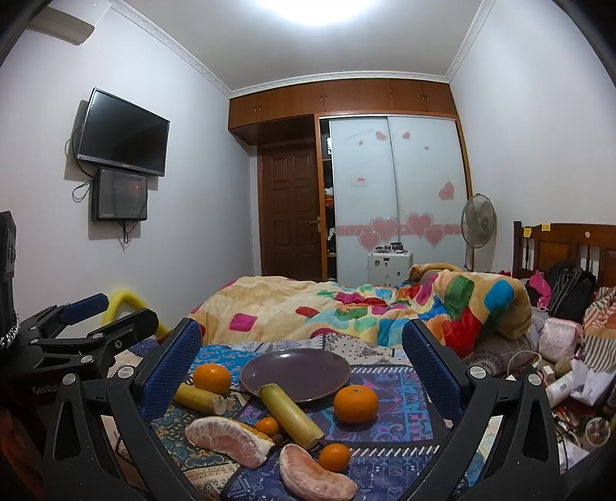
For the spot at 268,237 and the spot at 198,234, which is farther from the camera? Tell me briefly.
The spot at 268,237, by depth.

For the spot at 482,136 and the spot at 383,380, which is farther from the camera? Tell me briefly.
The spot at 482,136, by depth.

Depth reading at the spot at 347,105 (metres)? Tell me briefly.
Maybe 2.07 m.

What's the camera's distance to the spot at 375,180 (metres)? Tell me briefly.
Maybe 2.14 m.

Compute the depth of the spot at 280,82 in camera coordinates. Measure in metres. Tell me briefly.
Estimated at 2.16 m.

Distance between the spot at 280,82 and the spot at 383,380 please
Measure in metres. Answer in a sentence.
They're about 2.85 m apart.

